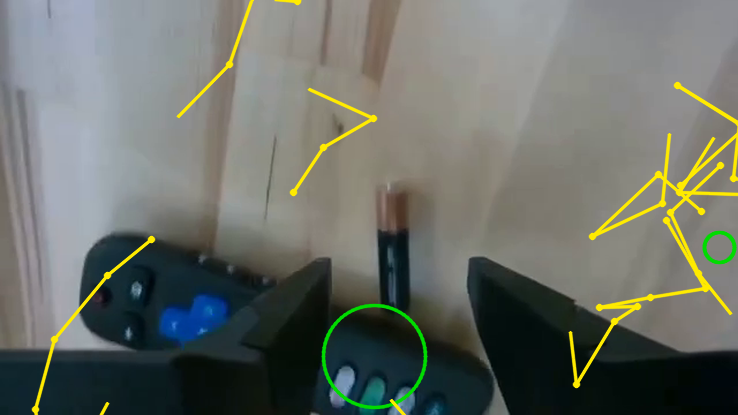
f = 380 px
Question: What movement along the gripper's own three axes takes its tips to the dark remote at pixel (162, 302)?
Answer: 7.6 centimetres to the left, 1.1 centimetres down, 0.3 centimetres forward

